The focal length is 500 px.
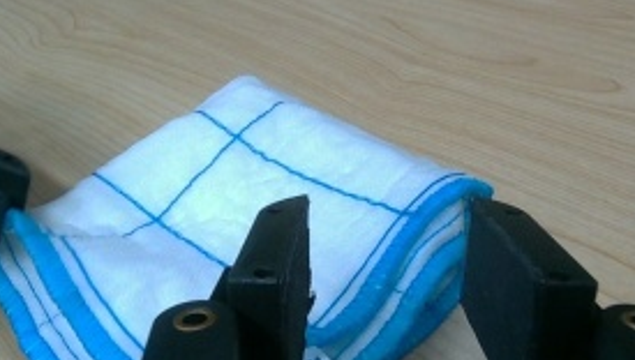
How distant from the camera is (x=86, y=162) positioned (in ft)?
0.83

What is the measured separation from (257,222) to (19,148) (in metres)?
0.23

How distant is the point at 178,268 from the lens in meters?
0.16

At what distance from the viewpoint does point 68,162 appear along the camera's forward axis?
0.835 ft

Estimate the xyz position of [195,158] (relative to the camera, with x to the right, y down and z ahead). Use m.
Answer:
(-0.048, -0.008, 0.201)

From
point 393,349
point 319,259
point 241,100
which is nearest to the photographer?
point 393,349

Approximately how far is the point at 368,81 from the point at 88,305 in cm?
17.2

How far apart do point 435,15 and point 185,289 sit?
22.6cm

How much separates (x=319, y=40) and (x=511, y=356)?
25.0cm

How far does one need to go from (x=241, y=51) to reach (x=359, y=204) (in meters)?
0.17

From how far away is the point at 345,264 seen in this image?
0.15m

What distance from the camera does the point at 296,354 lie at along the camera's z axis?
81mm

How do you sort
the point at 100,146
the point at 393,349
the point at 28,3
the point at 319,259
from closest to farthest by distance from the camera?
the point at 393,349 → the point at 319,259 → the point at 100,146 → the point at 28,3

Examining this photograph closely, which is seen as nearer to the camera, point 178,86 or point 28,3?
point 178,86

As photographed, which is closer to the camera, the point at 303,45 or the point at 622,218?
the point at 622,218

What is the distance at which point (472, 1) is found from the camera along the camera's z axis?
0.30m

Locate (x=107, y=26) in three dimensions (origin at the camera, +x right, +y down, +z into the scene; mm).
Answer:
(-144, -105, 358)

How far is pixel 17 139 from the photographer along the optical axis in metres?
0.28

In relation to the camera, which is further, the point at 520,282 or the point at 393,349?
the point at 393,349

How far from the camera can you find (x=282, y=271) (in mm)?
76

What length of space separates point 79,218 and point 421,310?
0.436 feet

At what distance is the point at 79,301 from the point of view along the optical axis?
0.15 meters

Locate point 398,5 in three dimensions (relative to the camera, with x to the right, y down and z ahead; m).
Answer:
(0.050, -0.107, 0.316)
